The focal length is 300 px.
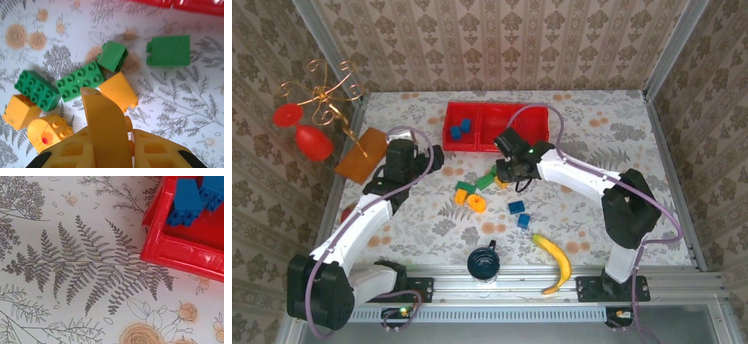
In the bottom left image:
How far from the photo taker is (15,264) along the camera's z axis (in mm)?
274

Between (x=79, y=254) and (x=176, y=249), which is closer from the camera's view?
(x=176, y=249)

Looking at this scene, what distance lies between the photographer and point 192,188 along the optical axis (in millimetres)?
307

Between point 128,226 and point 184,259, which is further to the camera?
point 128,226

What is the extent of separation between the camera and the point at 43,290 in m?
0.269

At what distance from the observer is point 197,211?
0.983 feet

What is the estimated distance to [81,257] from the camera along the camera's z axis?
29.0cm

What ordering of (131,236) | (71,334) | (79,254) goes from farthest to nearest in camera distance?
(131,236) > (79,254) > (71,334)

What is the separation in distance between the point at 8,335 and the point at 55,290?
5.2cm

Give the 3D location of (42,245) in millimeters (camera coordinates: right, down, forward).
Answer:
(-65, -14, 287)

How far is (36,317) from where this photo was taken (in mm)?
259

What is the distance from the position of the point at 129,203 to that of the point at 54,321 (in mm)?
149

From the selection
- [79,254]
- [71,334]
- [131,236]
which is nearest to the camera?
[71,334]

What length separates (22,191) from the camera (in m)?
0.307

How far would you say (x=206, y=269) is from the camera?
0.899 feet

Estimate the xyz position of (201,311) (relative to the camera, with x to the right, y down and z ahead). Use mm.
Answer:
(87, 49, 291)

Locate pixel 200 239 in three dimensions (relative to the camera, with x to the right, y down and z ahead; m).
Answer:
(0.096, -0.023, 0.323)

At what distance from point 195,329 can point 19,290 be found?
0.164 m

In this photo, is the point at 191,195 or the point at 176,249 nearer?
the point at 176,249

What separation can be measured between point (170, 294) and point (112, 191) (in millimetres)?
129

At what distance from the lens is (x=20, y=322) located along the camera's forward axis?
10.02 inches

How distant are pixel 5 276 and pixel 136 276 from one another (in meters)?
0.119
